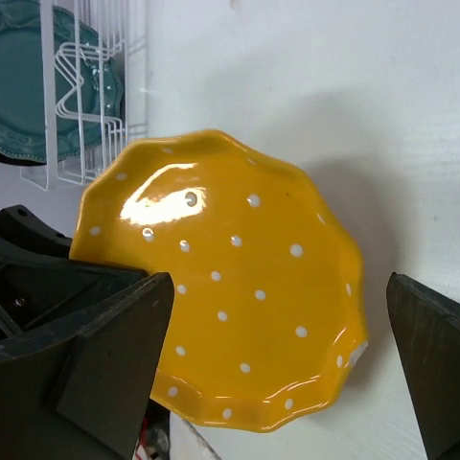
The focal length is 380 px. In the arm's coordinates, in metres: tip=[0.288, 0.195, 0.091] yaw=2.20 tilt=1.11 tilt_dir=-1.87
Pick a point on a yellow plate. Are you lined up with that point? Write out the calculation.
Yellow plate: pixel (264, 342)
Where the gripper would land if it went straight down: (406, 260)
Error right in the image: about -0.073 m
Error up in the image: about -0.057 m
Image right, in the arm's axes = (cos(yaw), sin(yaw)) = (cos(2.20), sin(2.20)) = (-0.589, 0.808)
Image up, in the arm's axes = (-sin(yaw), cos(yaw)) = (-0.808, -0.589)
Move = error right * image right + error up * image up = -0.073 * (-0.589, 0.808) + (-0.057) * (-0.808, -0.589) = (0.089, -0.025) m
Target = tip + move = (0.288, 0.195) + (0.089, -0.025) = (0.377, 0.170) m
Length of the move = sqrt(0.089^2 + (-0.025)^2) = 0.092 m
Lined up (within 0.02 m)? 0.092 >= 0.02, so no
